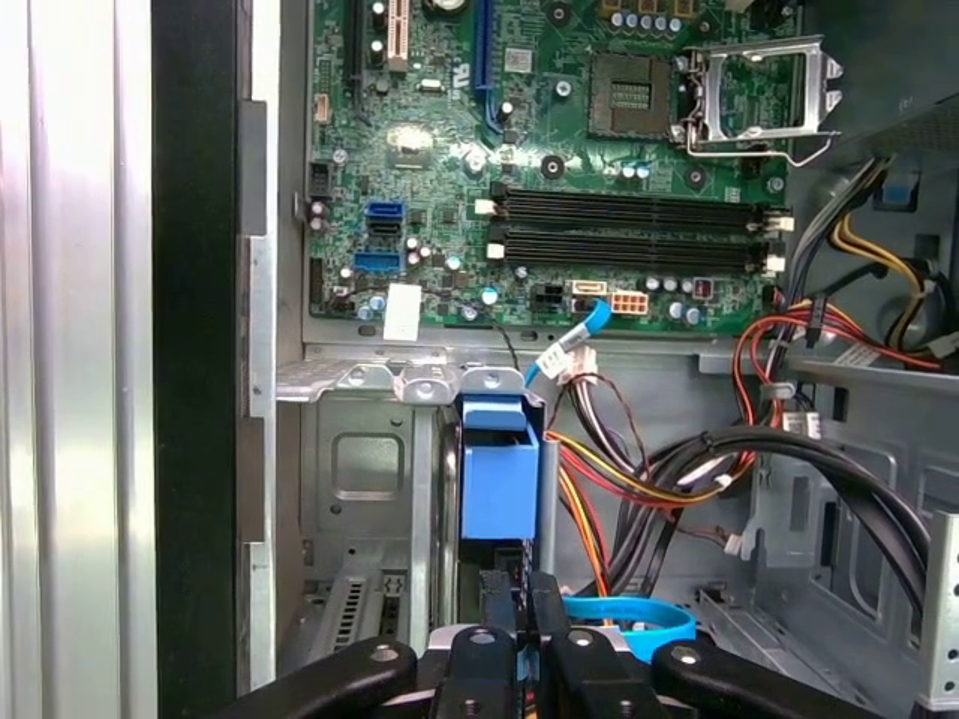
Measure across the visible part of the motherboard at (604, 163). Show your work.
Physical size: about 24.1 cm
Edge pixels: (311, 154), (785, 169)
Size in pixels = sqrt((785 - 311)^2 + (169 - 154)^2) = 474 px
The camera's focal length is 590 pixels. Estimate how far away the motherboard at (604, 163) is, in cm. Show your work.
Distance = focal length * physical size / size in pixels = 590 * 24.1 / 474 = 30.0 cm
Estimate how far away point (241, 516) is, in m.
0.14
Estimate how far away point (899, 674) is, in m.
0.23
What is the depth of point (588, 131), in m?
0.30
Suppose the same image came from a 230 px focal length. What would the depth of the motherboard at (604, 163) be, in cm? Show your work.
Distance = focal length * physical size / size in pixels = 230 * 24.1 / 474 = 11.7 cm
